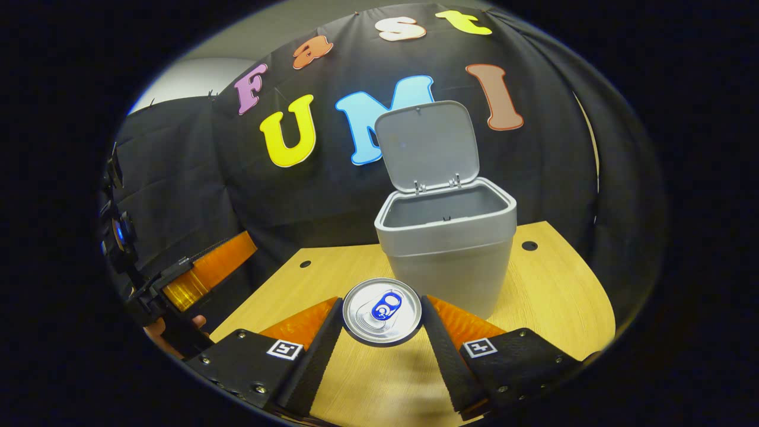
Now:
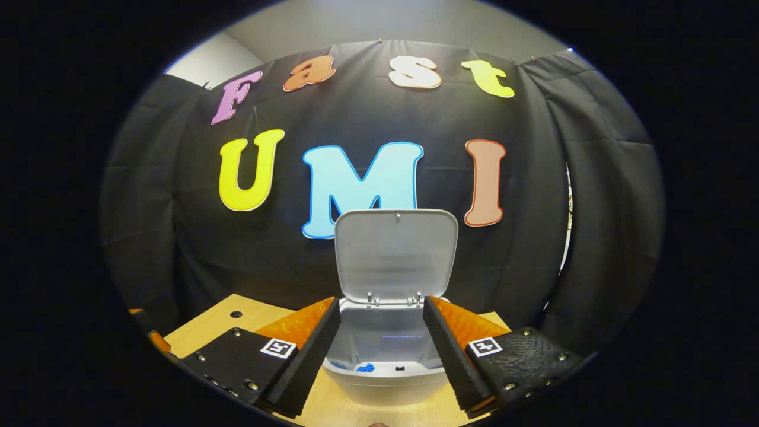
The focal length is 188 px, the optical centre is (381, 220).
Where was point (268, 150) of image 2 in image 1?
[304, 112]
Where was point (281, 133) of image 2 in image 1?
[310, 96]
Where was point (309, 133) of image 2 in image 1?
[333, 89]
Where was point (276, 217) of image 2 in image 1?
[326, 159]
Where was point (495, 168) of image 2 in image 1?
[500, 84]
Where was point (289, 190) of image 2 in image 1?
[331, 134]
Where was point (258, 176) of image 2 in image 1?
[302, 133]
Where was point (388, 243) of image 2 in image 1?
[419, 132]
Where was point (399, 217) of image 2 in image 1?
[419, 110]
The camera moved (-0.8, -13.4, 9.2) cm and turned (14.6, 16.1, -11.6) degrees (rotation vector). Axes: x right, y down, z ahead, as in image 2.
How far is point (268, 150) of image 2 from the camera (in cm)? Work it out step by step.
Match in image 1: (304, 112)
Lens distortion: too large to triangulate
Depth ≈ 48.9 cm
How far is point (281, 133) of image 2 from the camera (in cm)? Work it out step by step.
Match in image 1: (310, 96)
Lens distortion: too large to triangulate
Depth ≈ 48.6 cm
